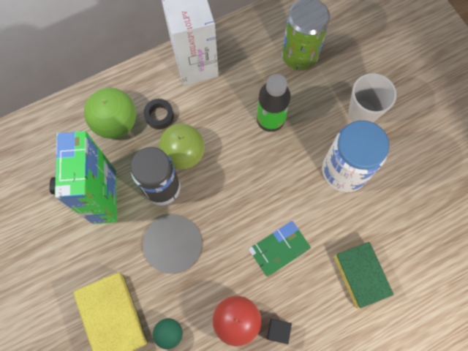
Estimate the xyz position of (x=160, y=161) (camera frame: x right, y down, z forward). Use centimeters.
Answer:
(-10.5, -1.9, 70.1)

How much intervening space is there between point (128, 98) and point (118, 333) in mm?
365

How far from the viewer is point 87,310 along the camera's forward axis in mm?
732

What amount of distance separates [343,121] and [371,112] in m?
0.083

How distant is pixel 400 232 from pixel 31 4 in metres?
0.813

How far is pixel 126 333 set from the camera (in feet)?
2.370

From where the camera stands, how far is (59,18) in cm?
104.1

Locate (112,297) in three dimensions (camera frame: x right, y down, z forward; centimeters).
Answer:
(-18.2, 18.3, 73.7)

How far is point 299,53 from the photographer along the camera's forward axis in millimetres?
822

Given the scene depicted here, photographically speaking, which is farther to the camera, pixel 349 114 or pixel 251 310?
pixel 349 114

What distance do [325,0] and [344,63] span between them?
135 millimetres

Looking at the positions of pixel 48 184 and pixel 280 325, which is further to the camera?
pixel 48 184

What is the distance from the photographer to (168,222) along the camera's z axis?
31.37 inches

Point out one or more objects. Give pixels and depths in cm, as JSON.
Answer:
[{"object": "can", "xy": [305, 34], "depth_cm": 76.7}, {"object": "jar", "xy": [155, 175], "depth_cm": 69.5}]

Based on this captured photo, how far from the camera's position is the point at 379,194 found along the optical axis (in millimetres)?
814

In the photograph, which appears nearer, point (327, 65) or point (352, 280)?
point (352, 280)

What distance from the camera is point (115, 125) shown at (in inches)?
30.86

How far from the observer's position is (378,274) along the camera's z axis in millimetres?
749
